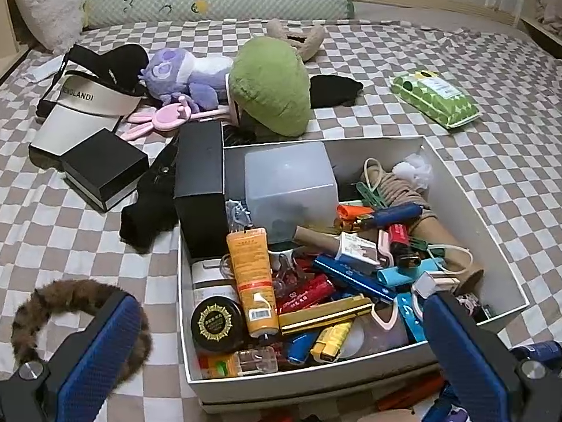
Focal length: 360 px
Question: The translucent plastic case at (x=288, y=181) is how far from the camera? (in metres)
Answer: 0.359 metres

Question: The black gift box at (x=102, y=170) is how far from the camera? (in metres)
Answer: 0.462 metres

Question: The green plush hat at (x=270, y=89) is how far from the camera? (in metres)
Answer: 0.508 metres

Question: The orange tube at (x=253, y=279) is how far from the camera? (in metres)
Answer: 0.294 metres

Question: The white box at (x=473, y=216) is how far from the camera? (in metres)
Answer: 0.345 metres

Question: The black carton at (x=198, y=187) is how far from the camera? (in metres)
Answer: 0.291 metres

